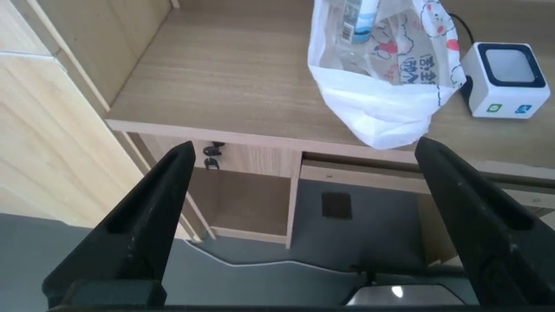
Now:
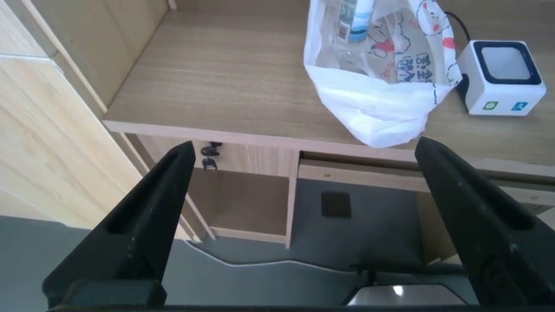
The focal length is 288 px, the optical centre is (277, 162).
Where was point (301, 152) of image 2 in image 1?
[303, 153]
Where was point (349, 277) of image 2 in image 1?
[349, 278]
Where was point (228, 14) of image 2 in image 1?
[231, 13]
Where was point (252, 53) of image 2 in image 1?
[255, 53]
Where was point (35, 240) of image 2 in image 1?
[35, 238]
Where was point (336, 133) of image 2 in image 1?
[340, 134]
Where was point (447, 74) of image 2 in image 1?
[451, 75]
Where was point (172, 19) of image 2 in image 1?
[174, 18]
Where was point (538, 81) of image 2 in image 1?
[543, 84]
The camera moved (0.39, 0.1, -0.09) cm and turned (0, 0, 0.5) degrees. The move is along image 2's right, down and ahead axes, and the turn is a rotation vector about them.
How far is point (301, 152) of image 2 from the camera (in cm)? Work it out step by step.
Match in image 1: (303, 153)
Lens distortion: small
With the camera's turn undone = (303, 153) rotated by (0, 0, -0.5) degrees = (303, 153)
Disparity in x = 303 - 301 = 2 px, too small to triangulate
Estimated depth ~ 50.8 cm
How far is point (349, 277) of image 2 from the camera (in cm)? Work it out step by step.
Match in image 1: (349, 278)
Lens distortion: small
With the camera's turn undone = (349, 278) rotated by (0, 0, -0.5) degrees = (350, 277)
Disparity in x = 350 - 349 = 1 px, too small to triangulate
Estimated depth ~ 99.4 cm
